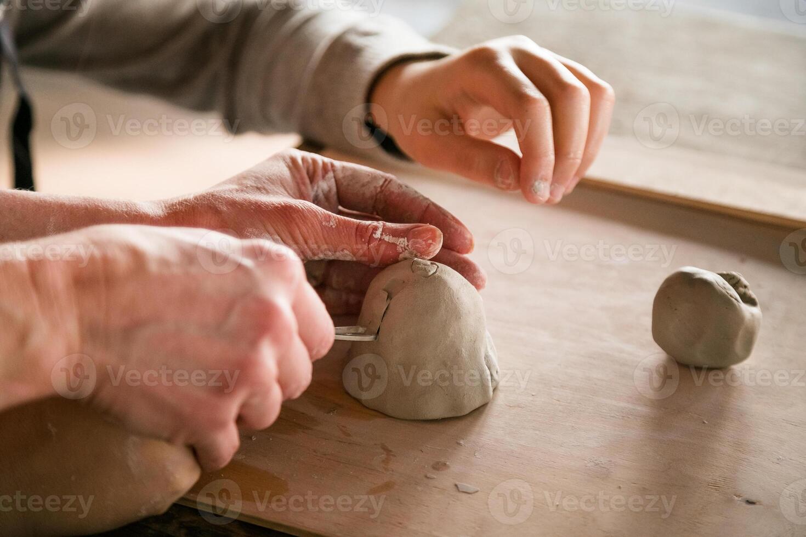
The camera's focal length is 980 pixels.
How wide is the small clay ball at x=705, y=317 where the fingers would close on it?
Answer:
5.1 centimeters
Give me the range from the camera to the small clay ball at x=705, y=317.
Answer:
45.5 centimeters
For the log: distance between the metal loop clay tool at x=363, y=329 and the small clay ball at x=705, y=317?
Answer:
15.8 centimeters
